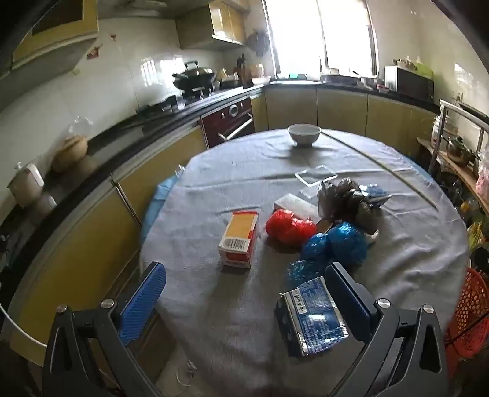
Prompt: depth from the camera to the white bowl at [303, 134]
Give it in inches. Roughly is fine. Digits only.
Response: 22

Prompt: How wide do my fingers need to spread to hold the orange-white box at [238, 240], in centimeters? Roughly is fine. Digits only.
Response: 5

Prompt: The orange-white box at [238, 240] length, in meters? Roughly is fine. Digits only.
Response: 0.09

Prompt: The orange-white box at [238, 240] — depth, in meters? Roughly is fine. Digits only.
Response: 0.27

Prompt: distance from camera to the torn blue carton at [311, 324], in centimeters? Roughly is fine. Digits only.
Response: 17

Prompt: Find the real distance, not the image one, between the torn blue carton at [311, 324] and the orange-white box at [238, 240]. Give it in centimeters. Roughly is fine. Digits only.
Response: 16

